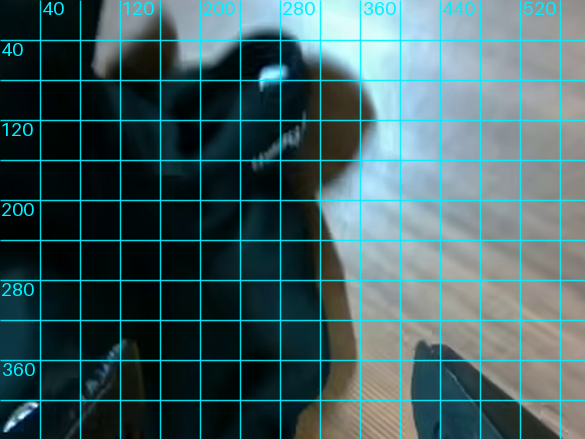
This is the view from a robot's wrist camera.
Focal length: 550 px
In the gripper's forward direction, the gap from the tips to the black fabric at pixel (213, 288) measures 0.148 m.
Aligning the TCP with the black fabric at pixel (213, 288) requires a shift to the left.
